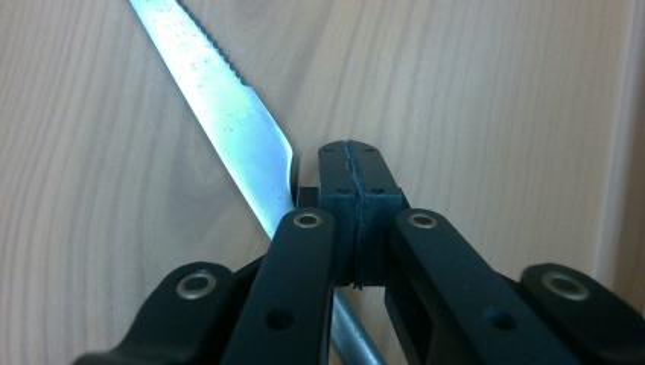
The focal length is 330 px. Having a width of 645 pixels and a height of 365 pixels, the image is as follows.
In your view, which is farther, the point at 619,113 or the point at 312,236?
the point at 619,113

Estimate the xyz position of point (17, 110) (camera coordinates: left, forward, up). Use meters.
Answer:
(0.101, 0.109, 0.024)

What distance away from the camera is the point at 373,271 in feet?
0.272

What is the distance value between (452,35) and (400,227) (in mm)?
82

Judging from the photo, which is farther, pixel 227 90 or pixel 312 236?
pixel 227 90

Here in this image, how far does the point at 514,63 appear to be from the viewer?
118 mm

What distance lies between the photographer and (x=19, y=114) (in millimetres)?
109

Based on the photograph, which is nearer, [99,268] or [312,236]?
[312,236]

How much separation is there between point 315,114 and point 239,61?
32mm

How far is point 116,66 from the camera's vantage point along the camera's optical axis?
11.1 cm

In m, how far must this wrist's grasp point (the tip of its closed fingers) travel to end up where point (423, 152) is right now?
0.028

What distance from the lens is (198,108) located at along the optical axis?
0.364ft

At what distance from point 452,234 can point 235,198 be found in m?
0.071

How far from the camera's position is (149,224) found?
4.31 inches

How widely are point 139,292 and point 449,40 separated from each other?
0.137 meters

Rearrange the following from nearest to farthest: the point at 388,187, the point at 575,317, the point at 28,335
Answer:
the point at 575,317 → the point at 388,187 → the point at 28,335

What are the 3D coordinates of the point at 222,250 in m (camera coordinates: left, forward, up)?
(0.033, 0.110, -0.023)

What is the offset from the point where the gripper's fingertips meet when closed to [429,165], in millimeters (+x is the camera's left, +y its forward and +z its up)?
(-27, 4, 8)

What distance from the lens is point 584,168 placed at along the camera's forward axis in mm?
117

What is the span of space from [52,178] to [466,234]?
141 millimetres

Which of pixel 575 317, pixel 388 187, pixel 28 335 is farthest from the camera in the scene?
pixel 28 335

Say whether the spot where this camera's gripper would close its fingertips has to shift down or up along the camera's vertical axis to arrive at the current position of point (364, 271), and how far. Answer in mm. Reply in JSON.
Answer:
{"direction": "down", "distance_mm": 20}

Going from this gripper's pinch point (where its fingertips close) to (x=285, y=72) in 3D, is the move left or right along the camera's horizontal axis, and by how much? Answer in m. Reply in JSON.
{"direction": "left", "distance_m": 0.023}

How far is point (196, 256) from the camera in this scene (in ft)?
0.360

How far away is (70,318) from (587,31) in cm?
20.4

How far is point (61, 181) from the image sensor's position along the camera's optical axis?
10.9cm

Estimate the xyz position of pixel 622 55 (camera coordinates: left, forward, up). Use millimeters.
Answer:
(-108, 118, 46)
